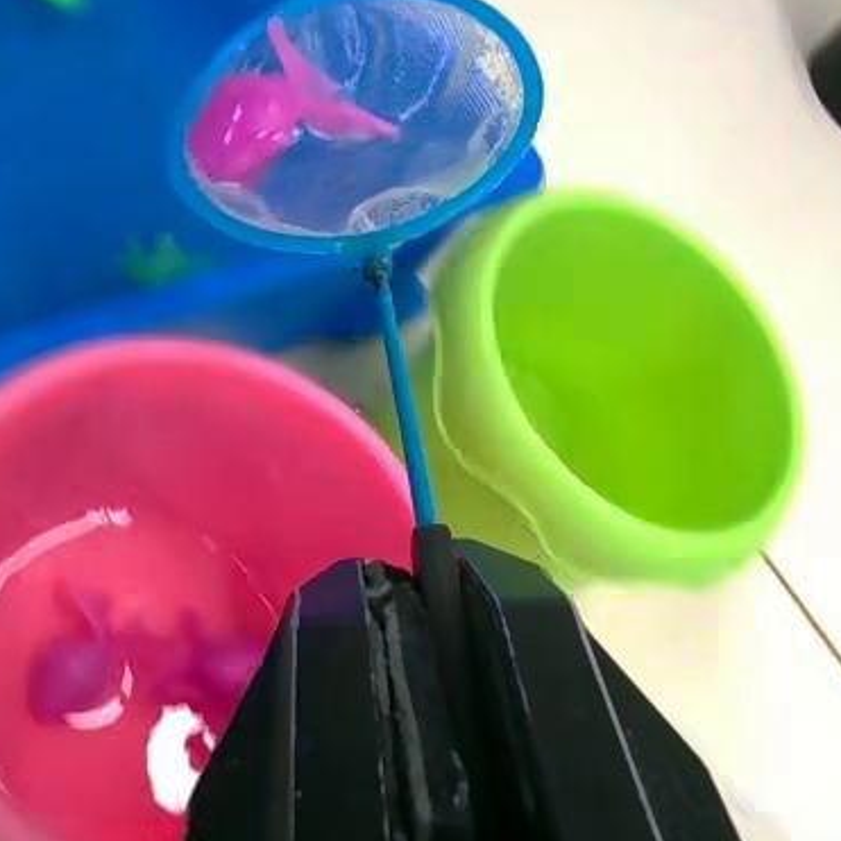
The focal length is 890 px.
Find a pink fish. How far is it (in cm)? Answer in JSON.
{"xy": [252, 119], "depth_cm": 19.2}
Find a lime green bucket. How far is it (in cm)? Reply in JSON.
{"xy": [610, 397], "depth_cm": 29.4}
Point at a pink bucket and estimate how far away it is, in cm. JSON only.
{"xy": [191, 452], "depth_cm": 22.1}
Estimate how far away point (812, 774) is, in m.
0.316
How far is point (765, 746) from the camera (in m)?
0.313
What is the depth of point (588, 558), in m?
0.220
